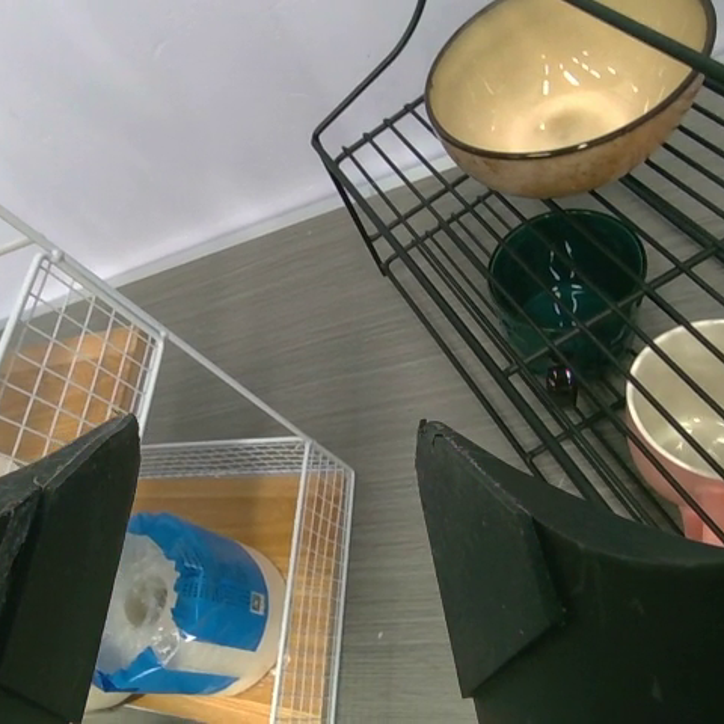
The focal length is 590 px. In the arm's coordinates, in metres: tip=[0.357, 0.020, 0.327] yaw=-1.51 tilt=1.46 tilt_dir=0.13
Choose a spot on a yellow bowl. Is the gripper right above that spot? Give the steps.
Yellow bowl: at (548, 101)
Where the gripper would land: (521, 616)
Error right in the image ≈ 0.099 m
Error up in the image ≈ 0.244 m
Image right, in the arm's axes = (cos(yaw), sin(yaw)) = (cos(-1.51), sin(-1.51)) = (0.061, -0.998)
Image up, in the arm's axes = (-sin(yaw), cos(yaw)) = (0.998, 0.061)
Move = error right × image right + error up × image up = 0.099 × (0.061, -0.998) + 0.244 × (0.998, 0.061) = (0.250, -0.084) m
Goal = tip + move = (0.357, 0.020) + (0.250, -0.084) = (0.607, -0.064) m
Distance to move = √(0.250² + (-0.084)²) = 0.264 m
Lined up (within 0.02 m)? 0.264 ≥ 0.02, so no
